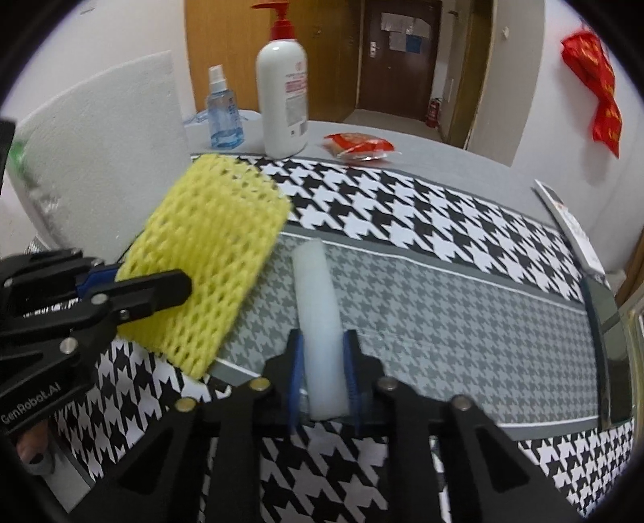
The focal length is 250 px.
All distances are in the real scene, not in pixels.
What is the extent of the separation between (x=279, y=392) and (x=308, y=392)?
3.7cm

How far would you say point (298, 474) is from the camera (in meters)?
0.086

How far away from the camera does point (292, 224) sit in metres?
0.192

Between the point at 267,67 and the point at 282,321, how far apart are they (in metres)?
0.243

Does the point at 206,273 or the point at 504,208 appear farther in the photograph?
the point at 504,208

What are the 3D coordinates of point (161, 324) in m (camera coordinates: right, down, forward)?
(-0.082, 0.026, 0.104)

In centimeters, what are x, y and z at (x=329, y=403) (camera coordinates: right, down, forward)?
(0.3, 5.9, 10.2)

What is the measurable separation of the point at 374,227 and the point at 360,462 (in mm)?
163

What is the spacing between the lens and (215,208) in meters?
0.108

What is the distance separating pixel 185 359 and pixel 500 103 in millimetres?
1712

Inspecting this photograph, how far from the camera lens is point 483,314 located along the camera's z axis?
14.0cm

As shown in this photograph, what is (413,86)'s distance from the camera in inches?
99.34

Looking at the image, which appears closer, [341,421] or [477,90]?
[341,421]

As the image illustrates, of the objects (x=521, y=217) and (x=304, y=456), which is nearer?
(x=304, y=456)

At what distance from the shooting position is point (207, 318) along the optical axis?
0.374 ft

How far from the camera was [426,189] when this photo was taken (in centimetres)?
23.2

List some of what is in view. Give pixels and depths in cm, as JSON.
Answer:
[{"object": "pump bottle", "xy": [284, 101], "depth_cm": 21.3}, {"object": "houndstooth cloth", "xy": [463, 322], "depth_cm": 13.7}, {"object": "blue spray bottle", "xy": [221, 117], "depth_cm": 27.0}, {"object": "white foam roll", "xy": [318, 306], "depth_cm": 13.3}, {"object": "red packet", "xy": [358, 146], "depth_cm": 24.2}]

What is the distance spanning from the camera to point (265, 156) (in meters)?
0.276
